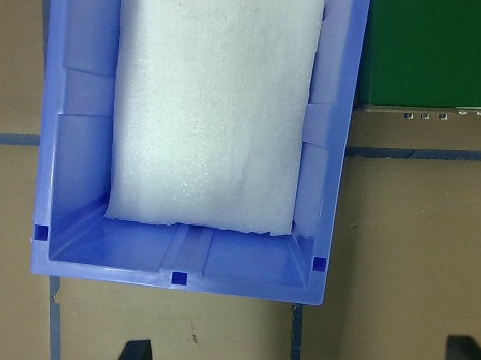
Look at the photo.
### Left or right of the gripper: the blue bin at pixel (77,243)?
Left

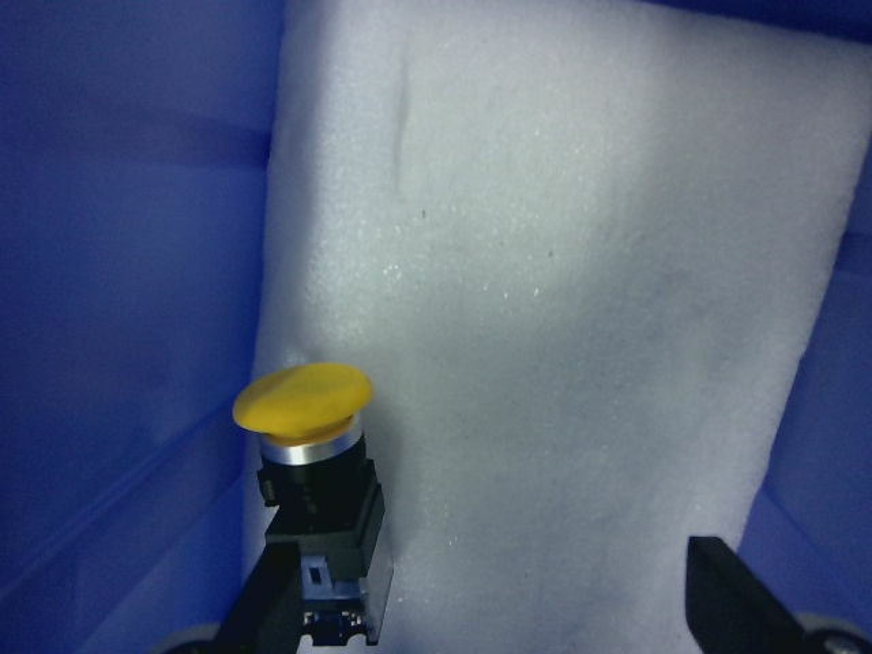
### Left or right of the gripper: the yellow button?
Left

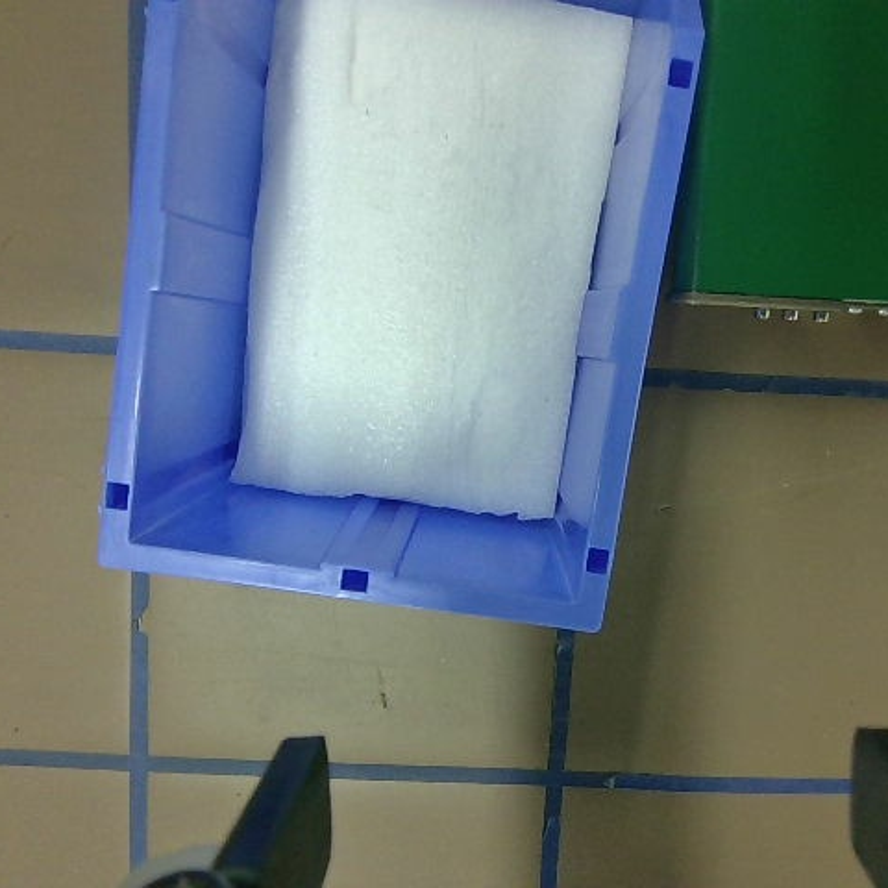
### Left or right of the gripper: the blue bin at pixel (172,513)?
Left

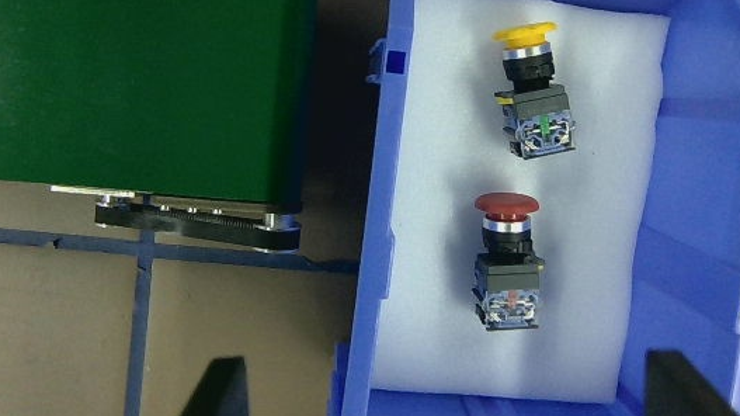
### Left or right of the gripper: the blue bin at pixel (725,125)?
Right

